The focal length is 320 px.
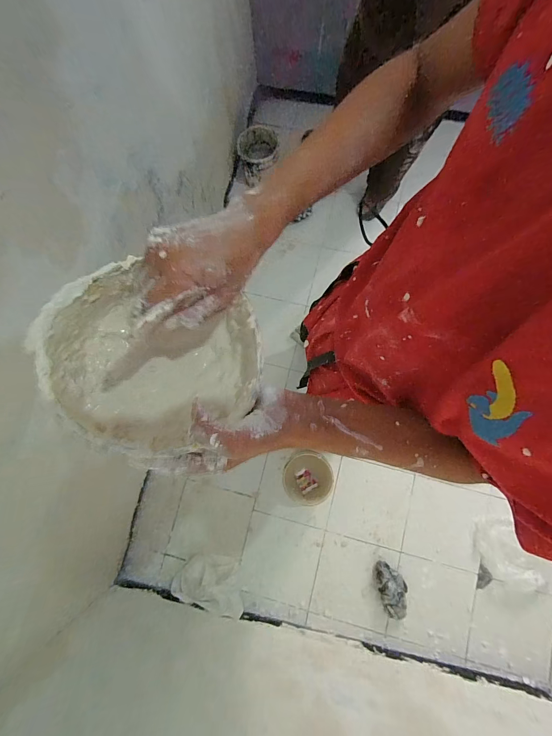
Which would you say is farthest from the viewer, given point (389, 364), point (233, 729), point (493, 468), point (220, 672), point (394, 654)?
point (394, 654)

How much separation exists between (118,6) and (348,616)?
200.8 cm

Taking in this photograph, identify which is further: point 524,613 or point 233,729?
point 524,613

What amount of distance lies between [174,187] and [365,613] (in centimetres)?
172.2

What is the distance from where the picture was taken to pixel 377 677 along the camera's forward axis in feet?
3.39

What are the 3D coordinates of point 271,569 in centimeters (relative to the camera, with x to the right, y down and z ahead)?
(-1.9, 80.7, 126.8)

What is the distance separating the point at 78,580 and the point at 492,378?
60.20 inches

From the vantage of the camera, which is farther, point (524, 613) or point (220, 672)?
point (524, 613)

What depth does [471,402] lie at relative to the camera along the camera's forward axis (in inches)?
8.64

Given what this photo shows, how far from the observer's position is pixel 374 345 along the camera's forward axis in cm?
32.0

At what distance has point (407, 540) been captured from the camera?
1288 millimetres

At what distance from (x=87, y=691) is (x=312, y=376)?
1.05m

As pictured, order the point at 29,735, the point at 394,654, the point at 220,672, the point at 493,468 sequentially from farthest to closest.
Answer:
the point at 394,654
the point at 220,672
the point at 29,735
the point at 493,468

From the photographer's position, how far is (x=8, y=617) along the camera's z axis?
1008mm

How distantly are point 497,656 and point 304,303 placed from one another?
1.61m

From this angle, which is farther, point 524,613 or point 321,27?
point 321,27

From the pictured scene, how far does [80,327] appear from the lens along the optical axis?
30.0cm

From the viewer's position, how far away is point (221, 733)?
0.81 m

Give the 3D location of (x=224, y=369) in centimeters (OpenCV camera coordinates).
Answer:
(-5.6, 0.2, 34.6)

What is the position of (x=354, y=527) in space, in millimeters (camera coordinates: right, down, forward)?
(322, 655, 1303)

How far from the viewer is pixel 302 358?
145.5cm

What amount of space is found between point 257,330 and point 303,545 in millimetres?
1246

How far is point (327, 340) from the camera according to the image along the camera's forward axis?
477 millimetres
